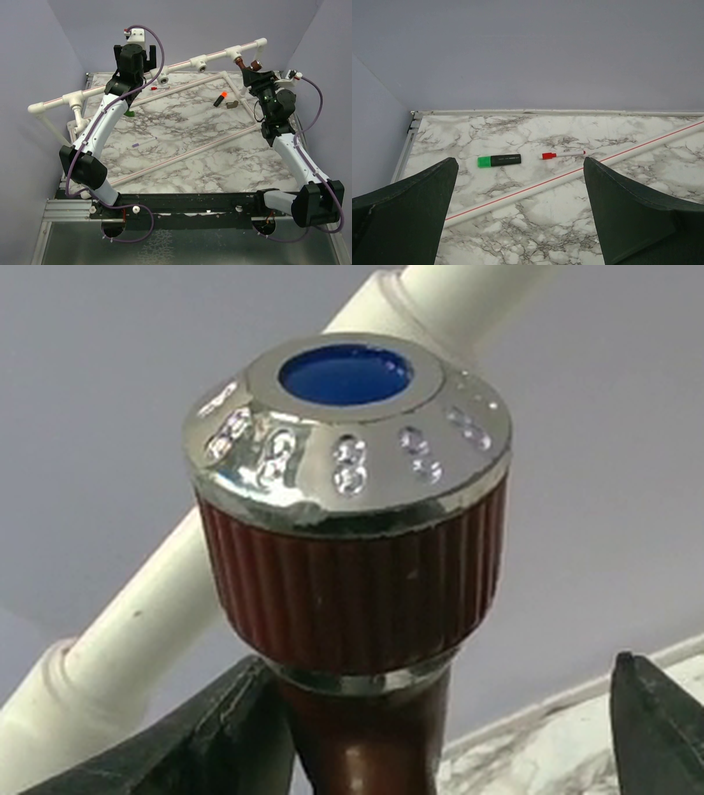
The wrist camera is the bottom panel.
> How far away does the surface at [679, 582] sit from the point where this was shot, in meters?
roughly 0.638 m
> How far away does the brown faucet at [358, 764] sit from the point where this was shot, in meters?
roughly 0.116 m
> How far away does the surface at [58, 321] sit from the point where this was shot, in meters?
roughly 0.621 m
